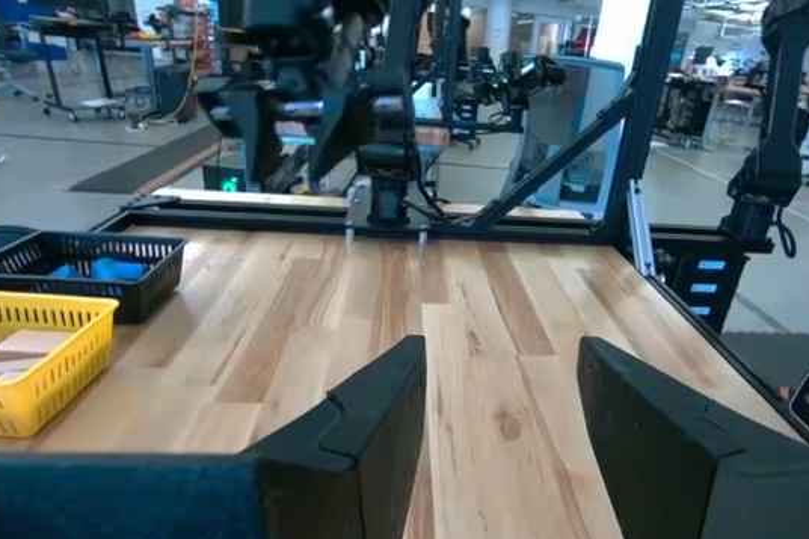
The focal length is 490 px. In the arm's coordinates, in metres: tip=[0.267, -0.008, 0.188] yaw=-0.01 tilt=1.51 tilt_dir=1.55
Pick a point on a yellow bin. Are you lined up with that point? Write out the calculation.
Yellow bin: at (26, 400)
Spot straight below the gripper: below the picture
Offset right in the picture: about -0.293 m
Offset up in the picture: about 0.170 m
Picture right, in the arm's axes = (cos(yaw), sin(yaw)) = (cos(-0.01), sin(-0.01)) = (1.000, -0.010)
Picture up, in the arm's axes = (-sin(yaw), cos(yaw)) = (0.010, 1.000)
Move = offset right * picture right + offset up * picture up = -0.293 * (1.000, -0.010) + 0.170 * (0.010, 1.000) = (-0.291, 0.173) m
Target = tip + move = (0.267, -0.008) + (-0.291, 0.173) = (-0.024, 0.165) m
Distance to move = sqrt((-0.291)^2 + 0.173^2) = 0.339 m
Lined up (within 0.02 m)? 0.339 >= 0.02, so no
